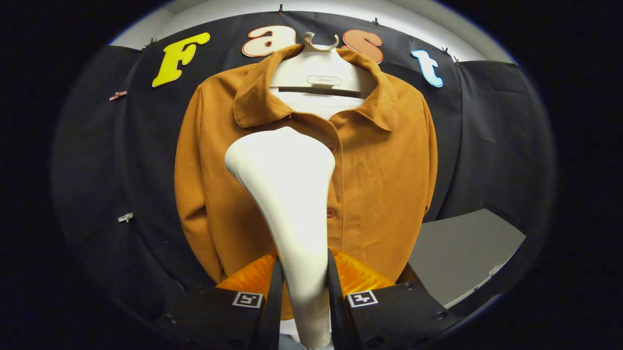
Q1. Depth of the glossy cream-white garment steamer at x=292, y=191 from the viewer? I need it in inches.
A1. 4.4

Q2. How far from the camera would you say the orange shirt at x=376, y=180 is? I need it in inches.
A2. 9.2

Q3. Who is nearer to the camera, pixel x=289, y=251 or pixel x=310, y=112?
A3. pixel x=289, y=251

